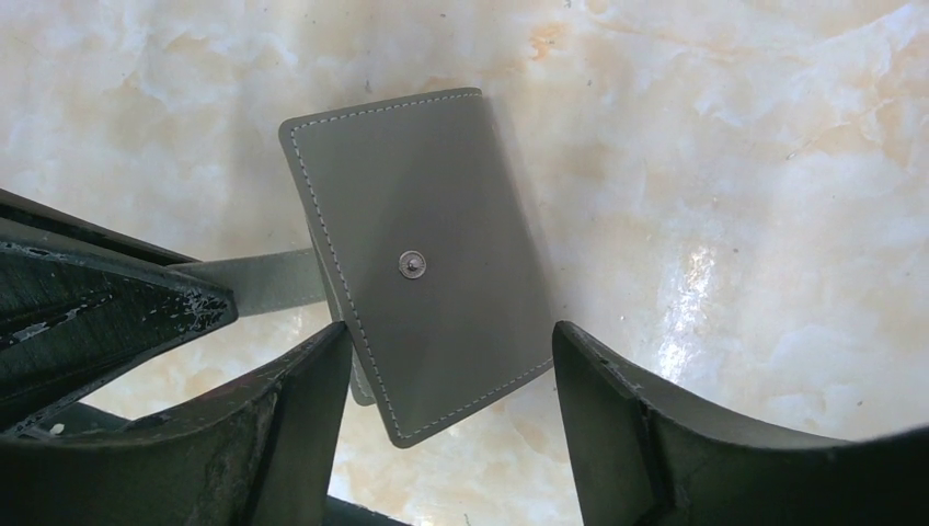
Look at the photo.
Query: fingertips to the grey card holder at (424,246), forward component along the approach axis only?
Result: 2.3cm
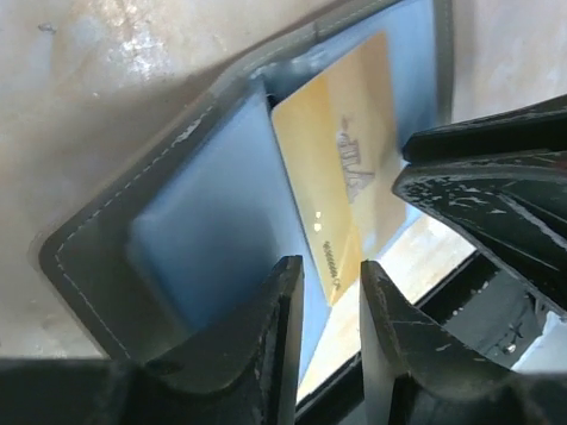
Query: fingertips to the gold VIP card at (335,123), forward component along the approach axis only?
Result: 4.1cm
